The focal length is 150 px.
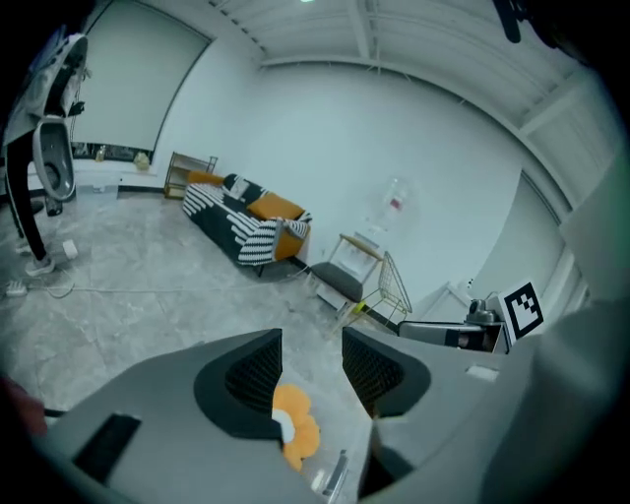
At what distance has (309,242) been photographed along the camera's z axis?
5.703ft

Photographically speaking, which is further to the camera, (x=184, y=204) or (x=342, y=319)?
(x=184, y=204)

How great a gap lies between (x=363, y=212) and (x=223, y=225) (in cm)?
137.3

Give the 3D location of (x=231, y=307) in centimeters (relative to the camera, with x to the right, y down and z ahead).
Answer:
(-54.6, 35.1, 88.8)

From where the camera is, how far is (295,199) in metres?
1.715

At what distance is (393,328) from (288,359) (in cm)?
130.2

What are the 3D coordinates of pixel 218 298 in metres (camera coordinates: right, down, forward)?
(-0.648, 0.297, 0.886)

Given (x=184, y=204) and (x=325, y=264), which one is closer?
(x=325, y=264)

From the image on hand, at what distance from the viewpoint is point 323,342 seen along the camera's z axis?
996 millimetres

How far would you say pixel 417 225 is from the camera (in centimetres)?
127.5

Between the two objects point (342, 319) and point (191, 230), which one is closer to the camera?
point (342, 319)

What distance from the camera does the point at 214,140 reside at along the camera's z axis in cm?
186.5

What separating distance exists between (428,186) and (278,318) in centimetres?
177.5

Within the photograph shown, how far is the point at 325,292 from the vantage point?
56.94 inches

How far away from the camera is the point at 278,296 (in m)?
1.208

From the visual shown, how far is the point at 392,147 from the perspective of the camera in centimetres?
122.6

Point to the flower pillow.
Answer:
(296, 429)

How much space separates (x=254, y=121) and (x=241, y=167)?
0.774m
